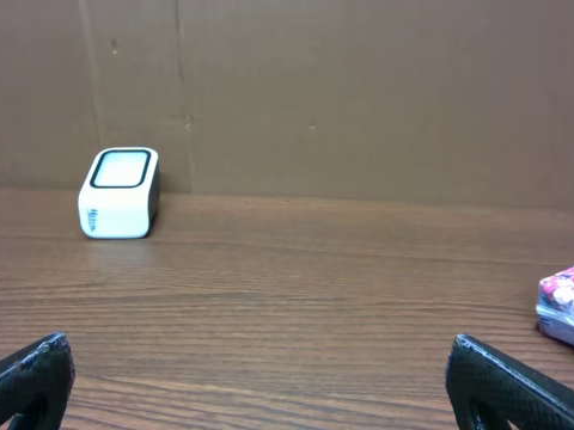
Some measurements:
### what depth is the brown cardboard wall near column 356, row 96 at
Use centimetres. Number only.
56.5

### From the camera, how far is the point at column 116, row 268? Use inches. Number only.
17.1

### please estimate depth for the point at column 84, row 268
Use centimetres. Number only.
43.1

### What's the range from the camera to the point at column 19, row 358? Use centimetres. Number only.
7.3

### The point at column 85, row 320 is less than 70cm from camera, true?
Yep.

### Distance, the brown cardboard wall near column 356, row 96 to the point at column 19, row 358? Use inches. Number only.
21.7

